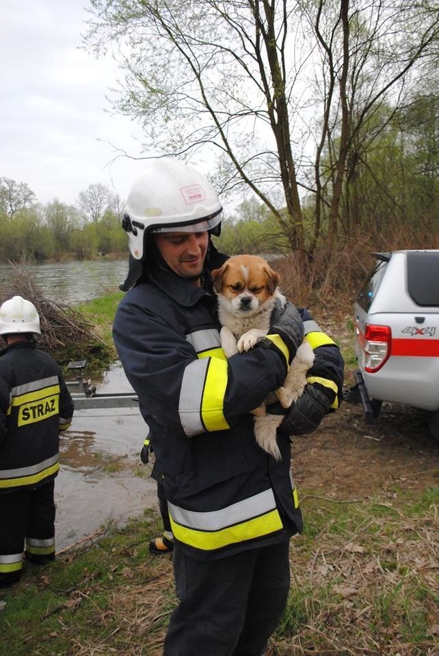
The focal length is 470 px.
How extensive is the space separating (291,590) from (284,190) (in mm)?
13414

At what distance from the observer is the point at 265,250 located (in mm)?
16062

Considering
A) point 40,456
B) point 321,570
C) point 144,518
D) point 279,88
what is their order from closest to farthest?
1. point 321,570
2. point 40,456
3. point 144,518
4. point 279,88

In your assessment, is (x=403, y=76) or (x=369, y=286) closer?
(x=369, y=286)

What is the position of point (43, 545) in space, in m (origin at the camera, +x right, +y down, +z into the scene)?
(-1.58, 1.96, 4.20)

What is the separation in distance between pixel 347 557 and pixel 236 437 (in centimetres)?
229

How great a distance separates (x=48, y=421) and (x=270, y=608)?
9.11ft

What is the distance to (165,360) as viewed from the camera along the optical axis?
1.73 metres

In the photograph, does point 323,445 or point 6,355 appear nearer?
point 6,355

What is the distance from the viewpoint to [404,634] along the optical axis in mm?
2707

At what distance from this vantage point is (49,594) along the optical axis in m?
3.67

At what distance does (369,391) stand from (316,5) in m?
13.2

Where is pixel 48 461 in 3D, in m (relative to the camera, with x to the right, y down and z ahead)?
(-1.52, 1.19, 4.17)

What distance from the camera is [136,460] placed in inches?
252

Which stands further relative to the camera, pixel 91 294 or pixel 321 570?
pixel 91 294

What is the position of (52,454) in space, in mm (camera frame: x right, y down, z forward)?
(-1512, 1147, 4227)

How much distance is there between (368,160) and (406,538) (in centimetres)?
1802

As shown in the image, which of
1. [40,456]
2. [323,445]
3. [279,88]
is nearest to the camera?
[40,456]

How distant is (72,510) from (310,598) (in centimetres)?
318

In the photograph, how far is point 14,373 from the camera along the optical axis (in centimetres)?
400

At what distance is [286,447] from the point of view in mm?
2084

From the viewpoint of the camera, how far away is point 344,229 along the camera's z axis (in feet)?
54.2

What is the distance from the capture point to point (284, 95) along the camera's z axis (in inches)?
546
